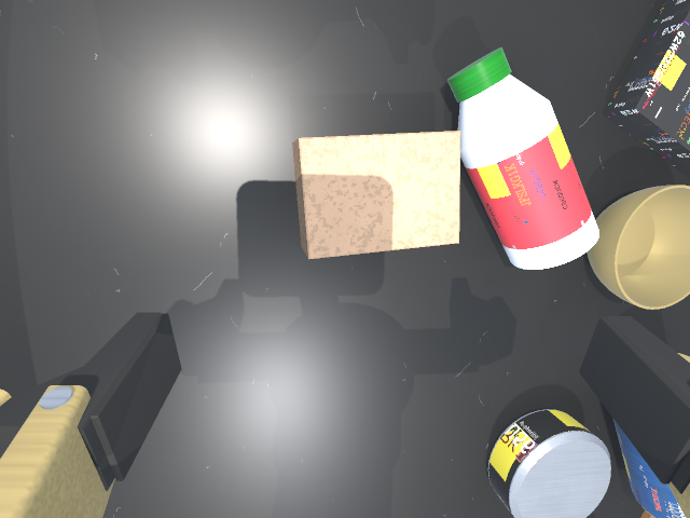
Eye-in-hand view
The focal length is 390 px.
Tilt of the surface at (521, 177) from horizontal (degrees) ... 33
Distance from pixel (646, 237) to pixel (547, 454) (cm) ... 17.2
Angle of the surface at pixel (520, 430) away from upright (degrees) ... 0
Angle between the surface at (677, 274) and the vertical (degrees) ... 14
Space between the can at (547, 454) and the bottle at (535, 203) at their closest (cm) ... 12.9
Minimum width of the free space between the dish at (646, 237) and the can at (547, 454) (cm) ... 9.6
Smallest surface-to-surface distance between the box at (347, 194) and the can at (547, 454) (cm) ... 16.4
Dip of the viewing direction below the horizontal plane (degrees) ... 72
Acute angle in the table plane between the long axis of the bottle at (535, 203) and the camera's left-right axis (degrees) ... 58
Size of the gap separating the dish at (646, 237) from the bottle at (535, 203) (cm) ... 2.0
